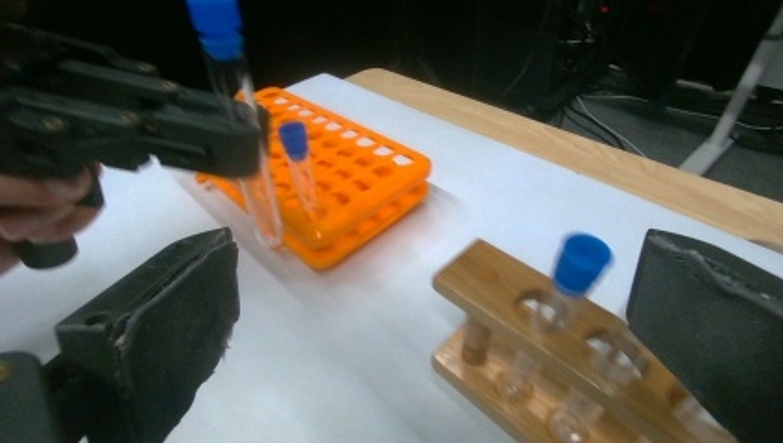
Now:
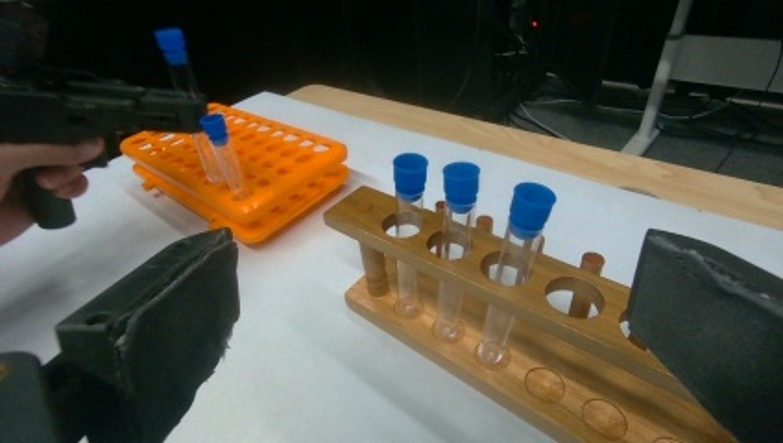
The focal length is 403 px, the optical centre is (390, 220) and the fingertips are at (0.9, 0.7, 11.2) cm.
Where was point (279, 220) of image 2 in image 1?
[351, 243]
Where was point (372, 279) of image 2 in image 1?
[470, 348]
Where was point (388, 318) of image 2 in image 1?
[487, 398]
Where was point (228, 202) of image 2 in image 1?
[297, 220]
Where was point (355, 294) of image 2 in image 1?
[445, 357]
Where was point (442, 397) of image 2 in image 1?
out of view
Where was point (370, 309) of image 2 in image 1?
[463, 380]
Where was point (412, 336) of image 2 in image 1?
[520, 430]
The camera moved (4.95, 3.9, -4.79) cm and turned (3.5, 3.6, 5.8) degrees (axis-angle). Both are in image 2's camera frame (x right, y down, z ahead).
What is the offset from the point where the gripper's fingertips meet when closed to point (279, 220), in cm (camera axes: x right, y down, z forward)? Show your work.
Same point in image 1: (351, 243)
Lens distortion: small
With the camera's turn undone = (351, 243) rotated by (-3.5, -3.6, -5.8) degrees = (329, 273)
Parallax in y = 273 − 220 = 53 px
Pixels from centre = 273 − 220 = 53 px
Depth = (focal length × move down − pixels from centre × move ahead) ÷ parallax = (403 × 3.9 − 53 × (-4.79)) ÷ 53 = (1571.7 − (-253.87)) ÷ 53 = 1825.57 ÷ 53 = 34.4 cm
Right of the camera = (x − centre x) × depth ÷ focal length = (279 − 390) × 34.4 ÷ 403 = -9.5 cm
Down from the camera = (y − centre y) × depth ÷ focal length = (220 − 220) × 34.4 ÷ 403 = 0.0 cm
From the fingertips = (right, down, depth) − fingertips = (-9.5, 0.0, 34.4) − (0.9, 0.7, 11.2) = (-10.4, -0.7, 23.2) cm
Is that point where the fingertips would close? no
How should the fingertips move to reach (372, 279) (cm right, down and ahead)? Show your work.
Same point in image 1: (470, 348)
Lens distortion: small
With the camera's turn undone = (470, 348) rotated by (-3.5, -3.6, -5.8) degrees = (459, 366)
Parallax in x = 459 − 372 = 87 px
Pixels from centre = 459 − 390 = 69 px
Depth = (focal length × move right − pixels from centre × move ahead) ÷ parallax = (403 × 4.95 − 69 × (-4.79)) ÷ 87 = (1994.85 − (-330.51)) ÷ 87 = 2325.36 ÷ 87 = 26.7 cm
Right of the camera = (x − centre x) × depth ÷ focal length = (372 − 390) × 26.7 ÷ 403 = -1.2 cm
Down from the camera = (y − centre y) × depth ÷ focal length = (279 − 220) × 26.7 ÷ 403 = 3.9 cm
From the fingertips = (right, down, depth) − fingertips = (-1.2, 3.9, 26.7) − (0.9, 0.7, 11.2) = (-2.1, 3.2, 15.5) cm
Is that point where the fingertips would close? no
